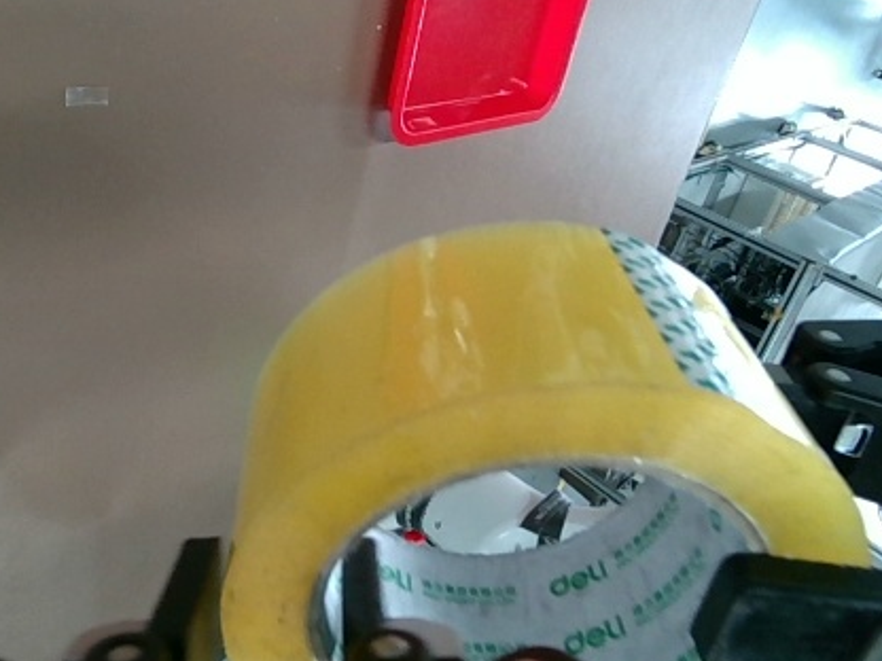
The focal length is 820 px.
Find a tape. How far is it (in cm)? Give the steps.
Pixel: (537, 344)
Edge pixels: (241, 490), (843, 483)
Size in the image = √((843 − 241)² + (490 − 483)²) = 602 px
Physical size ≈ 9.3 cm
Depth = focal length × physical size / size in the image = 820 × 9.3 / 602 = 12.7 cm
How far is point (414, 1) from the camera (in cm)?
69.1
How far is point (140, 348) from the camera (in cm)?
70.3
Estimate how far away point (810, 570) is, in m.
0.131
